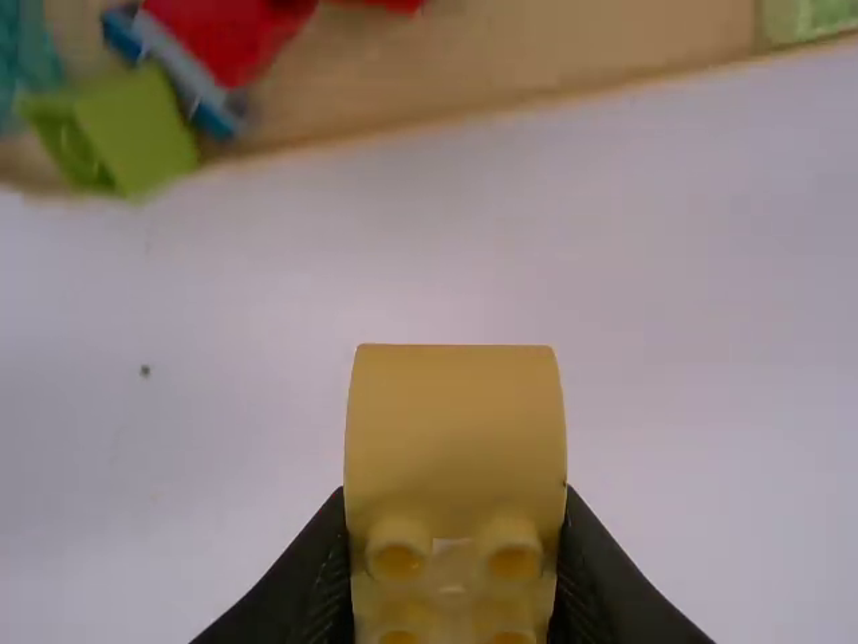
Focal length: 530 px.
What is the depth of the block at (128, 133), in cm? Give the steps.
Physical size ≈ 4.1 cm
Opposite edges: (51, 154), (181, 119)
Size in the image = √((181 − 51)² + (154 − 119)²) = 135 px
Distance = focal length × physical size / size in the image = 530 × 4.1 / 135 = 16.1 cm
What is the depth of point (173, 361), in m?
0.212
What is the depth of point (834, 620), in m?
0.315
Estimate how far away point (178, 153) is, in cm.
17.2
